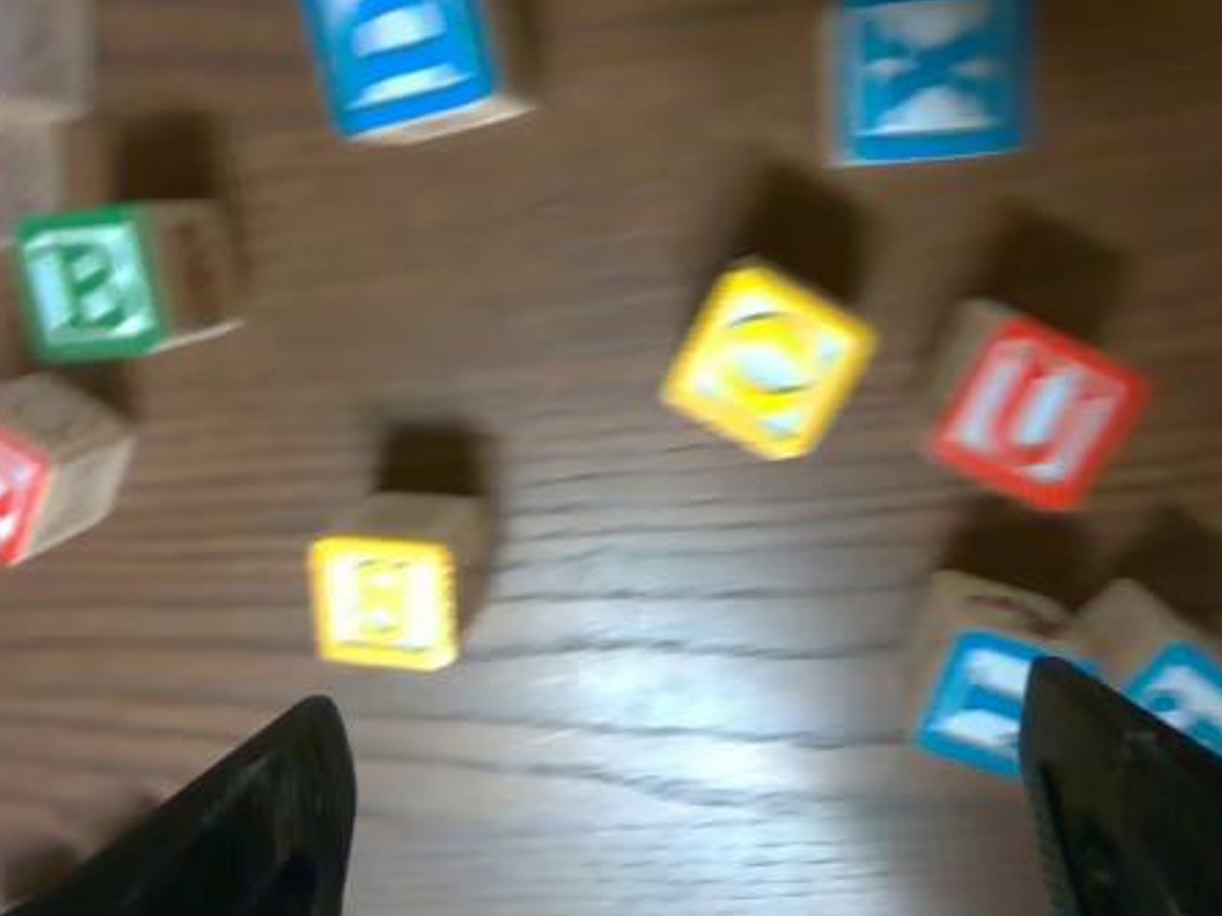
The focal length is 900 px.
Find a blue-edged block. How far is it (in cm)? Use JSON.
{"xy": [928, 34], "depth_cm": 15.5}
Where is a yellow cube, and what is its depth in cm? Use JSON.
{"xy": [401, 555], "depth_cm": 19.4}
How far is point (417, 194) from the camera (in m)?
0.204
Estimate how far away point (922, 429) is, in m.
0.201
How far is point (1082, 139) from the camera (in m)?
0.185
